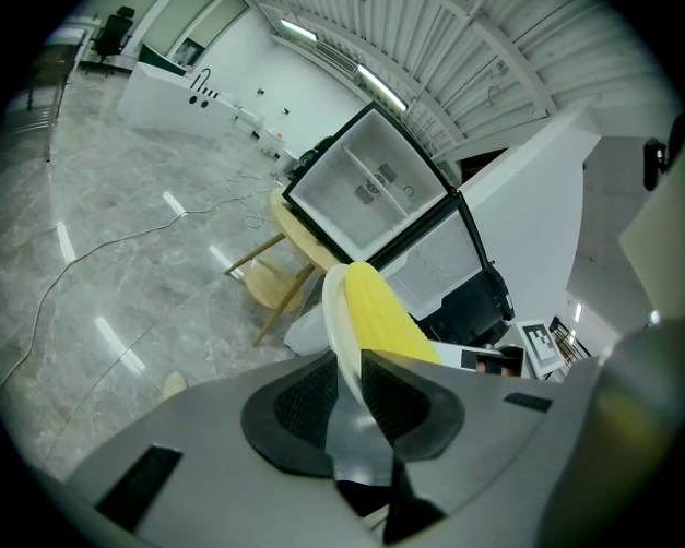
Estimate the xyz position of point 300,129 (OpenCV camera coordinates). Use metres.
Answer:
(-0.949, -3.265, 2.945)

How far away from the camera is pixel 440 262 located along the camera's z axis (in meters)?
0.581

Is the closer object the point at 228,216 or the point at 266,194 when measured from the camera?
the point at 228,216

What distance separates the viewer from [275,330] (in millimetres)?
1046

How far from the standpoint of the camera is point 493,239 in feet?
1.976

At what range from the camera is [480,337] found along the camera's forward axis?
105.6 centimetres

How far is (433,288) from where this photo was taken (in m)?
0.652

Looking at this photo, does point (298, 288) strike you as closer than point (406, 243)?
No

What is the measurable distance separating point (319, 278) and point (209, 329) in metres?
1.183

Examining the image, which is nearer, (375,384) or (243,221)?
(375,384)

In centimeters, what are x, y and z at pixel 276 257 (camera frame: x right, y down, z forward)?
(-60.2, -15.5, 145.3)

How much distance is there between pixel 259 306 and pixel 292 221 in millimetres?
749

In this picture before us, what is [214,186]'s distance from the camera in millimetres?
1305

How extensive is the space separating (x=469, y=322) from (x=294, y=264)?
1534mm

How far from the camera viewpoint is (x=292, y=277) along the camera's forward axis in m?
1.044

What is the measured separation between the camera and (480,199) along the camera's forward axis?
52.5cm

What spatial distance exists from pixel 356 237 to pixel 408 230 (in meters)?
0.306
